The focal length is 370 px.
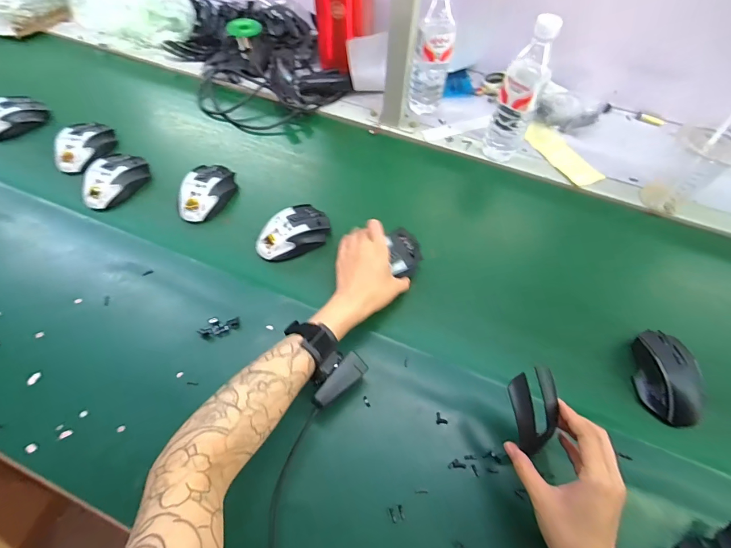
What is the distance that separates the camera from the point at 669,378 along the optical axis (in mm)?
452

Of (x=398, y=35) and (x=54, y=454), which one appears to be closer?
(x=54, y=454)

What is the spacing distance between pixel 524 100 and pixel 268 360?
546mm

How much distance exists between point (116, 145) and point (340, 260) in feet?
1.669

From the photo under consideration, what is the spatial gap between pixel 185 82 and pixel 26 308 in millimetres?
531

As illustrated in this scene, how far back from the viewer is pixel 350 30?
0.736 metres

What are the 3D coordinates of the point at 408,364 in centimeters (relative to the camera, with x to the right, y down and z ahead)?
(5.6, 11.6, 48.0)

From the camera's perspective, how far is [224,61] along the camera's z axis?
785 mm

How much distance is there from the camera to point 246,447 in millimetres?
333

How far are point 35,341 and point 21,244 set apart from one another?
0.182 m

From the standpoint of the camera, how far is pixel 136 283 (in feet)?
1.731

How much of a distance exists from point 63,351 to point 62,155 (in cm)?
36.9

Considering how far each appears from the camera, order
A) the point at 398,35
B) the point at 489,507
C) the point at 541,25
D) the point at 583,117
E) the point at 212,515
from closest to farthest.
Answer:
1. the point at 212,515
2. the point at 489,507
3. the point at 541,25
4. the point at 398,35
5. the point at 583,117

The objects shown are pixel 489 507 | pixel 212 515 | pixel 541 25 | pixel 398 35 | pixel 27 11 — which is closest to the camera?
pixel 212 515

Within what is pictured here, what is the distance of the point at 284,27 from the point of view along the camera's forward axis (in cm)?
85.5

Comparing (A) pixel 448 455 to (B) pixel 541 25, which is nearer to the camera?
(A) pixel 448 455

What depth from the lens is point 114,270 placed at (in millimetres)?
537

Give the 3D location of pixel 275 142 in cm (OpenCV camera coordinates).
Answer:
(-17.4, -25.4, 72.0)

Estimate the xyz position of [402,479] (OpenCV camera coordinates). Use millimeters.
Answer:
(41, 224, 407)

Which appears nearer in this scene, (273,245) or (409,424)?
(409,424)

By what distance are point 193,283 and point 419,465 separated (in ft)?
1.257

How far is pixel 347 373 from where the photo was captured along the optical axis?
42.1 centimetres

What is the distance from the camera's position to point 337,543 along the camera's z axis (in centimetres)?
37.7
